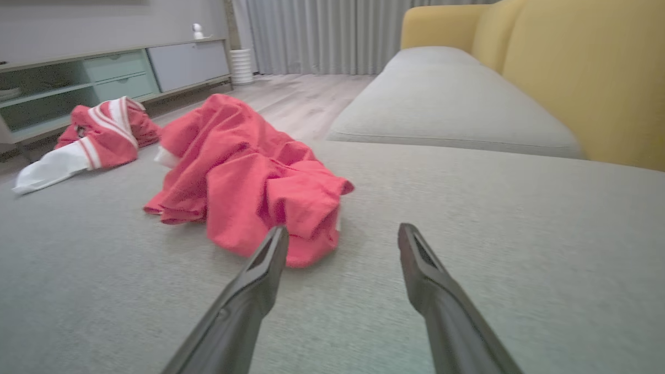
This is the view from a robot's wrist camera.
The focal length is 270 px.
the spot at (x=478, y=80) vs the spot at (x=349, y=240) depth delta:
71.1 cm
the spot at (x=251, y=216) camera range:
20.1 cm
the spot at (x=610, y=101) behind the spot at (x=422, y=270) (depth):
41.7 cm
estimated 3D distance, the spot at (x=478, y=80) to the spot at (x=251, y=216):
99.8 cm
